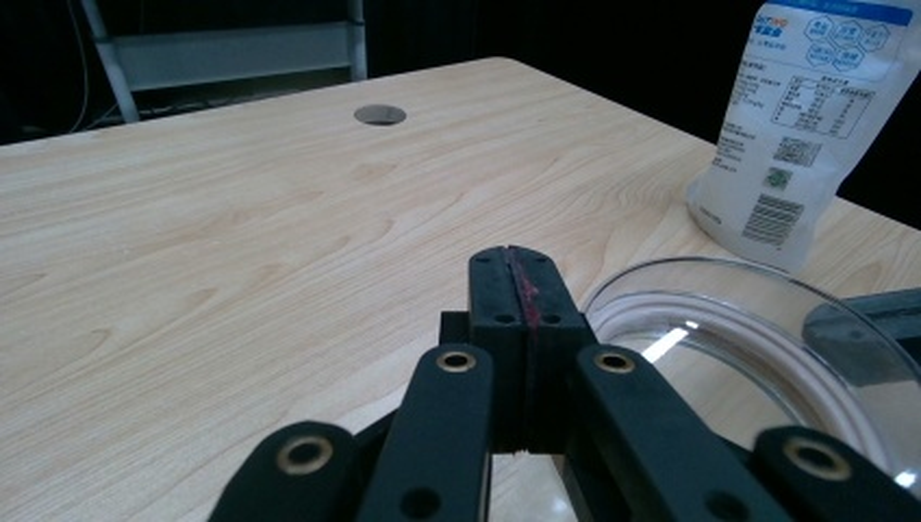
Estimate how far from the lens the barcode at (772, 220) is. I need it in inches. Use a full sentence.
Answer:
The camera sees the barcode at (772, 220) at a depth of 11.9 inches.
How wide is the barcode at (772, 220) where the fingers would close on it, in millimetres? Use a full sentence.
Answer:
The real-world width of the barcode at (772, 220) is close to 24 millimetres.
